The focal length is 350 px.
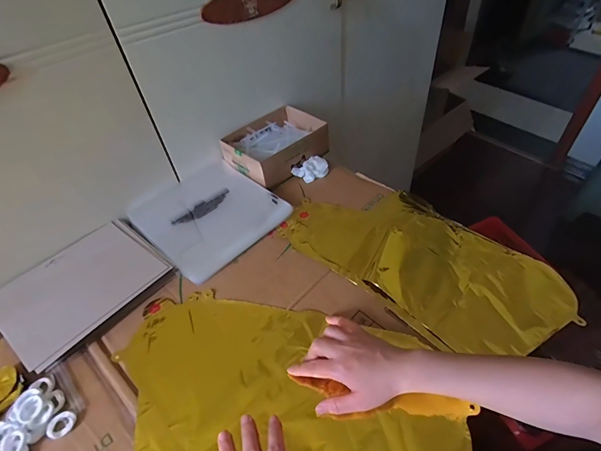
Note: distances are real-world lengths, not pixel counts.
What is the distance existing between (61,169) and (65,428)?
41.0 centimetres

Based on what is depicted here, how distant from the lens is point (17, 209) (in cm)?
59.4

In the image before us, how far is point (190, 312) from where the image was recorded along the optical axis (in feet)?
1.676

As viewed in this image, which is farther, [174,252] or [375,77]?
[375,77]

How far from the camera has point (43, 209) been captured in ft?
2.026

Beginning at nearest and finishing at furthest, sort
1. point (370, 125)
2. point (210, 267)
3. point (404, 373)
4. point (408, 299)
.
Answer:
point (404, 373)
point (408, 299)
point (210, 267)
point (370, 125)

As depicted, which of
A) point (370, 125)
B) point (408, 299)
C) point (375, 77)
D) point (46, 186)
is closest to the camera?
point (408, 299)

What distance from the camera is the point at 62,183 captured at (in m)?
0.635

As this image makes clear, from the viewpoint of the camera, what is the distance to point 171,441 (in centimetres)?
39.6

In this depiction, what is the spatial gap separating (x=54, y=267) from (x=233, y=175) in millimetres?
321

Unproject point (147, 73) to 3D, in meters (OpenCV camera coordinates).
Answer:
(-0.273, -0.275, 0.662)

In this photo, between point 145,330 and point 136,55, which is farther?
point 136,55

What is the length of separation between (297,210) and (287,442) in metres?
0.360

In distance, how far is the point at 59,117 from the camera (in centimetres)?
62.2

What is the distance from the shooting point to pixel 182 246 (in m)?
0.586

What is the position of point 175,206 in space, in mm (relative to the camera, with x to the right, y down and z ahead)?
(-220, -34, 651)

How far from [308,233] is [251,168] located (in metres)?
0.172

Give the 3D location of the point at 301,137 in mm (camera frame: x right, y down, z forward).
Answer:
(4, -175, 699)

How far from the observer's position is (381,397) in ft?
1.229

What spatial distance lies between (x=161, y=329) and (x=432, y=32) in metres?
1.088

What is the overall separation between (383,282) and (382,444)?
20.4 centimetres

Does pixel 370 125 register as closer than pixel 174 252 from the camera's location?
No

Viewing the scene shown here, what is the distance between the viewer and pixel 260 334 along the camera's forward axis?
472mm
